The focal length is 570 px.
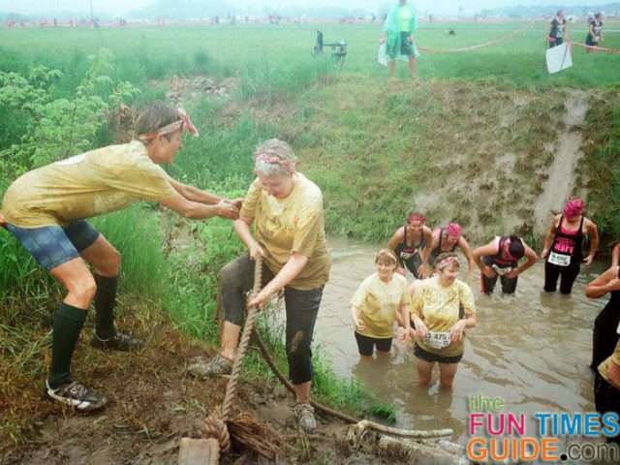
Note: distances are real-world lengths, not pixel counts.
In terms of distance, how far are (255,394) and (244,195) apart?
239cm

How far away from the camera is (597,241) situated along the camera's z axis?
8734 millimetres

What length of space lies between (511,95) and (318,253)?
11.6 meters

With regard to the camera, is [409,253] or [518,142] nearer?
[409,253]

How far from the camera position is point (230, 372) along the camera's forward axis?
14.6ft

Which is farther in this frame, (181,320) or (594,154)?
(594,154)

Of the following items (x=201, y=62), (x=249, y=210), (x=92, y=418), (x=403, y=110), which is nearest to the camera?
(x=92, y=418)

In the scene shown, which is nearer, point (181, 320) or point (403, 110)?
point (181, 320)

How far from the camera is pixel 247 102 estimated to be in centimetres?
1748

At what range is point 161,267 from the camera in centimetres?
544

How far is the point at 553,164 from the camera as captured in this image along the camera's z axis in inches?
496

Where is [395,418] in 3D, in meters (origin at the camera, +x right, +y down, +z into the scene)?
(0.86, 1.88, 5.77)

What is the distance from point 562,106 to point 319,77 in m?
7.37

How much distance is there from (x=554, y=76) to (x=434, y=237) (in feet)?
30.8

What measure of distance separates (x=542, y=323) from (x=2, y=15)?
14.4 m

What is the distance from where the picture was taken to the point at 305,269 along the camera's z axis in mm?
4277

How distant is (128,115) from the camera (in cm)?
1362

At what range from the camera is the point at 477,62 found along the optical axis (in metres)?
17.2

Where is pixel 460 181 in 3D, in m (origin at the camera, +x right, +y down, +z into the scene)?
(3.41, -1.15, 12.95)

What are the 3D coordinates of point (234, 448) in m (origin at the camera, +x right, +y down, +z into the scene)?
(-0.48, 1.37, 3.64)

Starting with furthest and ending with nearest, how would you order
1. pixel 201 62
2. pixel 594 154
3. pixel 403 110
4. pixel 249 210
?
pixel 201 62, pixel 403 110, pixel 594 154, pixel 249 210

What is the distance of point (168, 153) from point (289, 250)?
1.12m

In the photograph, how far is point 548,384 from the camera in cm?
672
